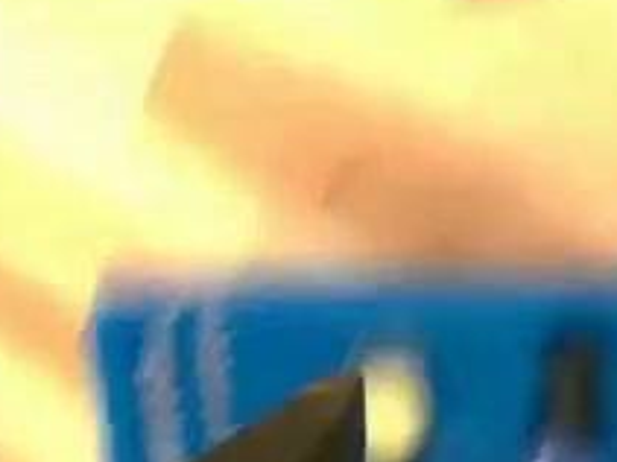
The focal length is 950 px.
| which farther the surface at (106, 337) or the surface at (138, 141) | The surface at (138, 141). |
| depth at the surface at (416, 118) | 25.5 cm. |
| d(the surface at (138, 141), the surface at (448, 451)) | 12.7 cm. |
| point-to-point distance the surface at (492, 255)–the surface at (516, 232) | 0.9 cm. |
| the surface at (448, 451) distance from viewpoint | 27.5 cm. |
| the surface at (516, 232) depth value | 25.4 cm. |
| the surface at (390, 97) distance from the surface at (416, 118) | 0.9 cm. |
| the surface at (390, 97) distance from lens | 25.6 cm. |
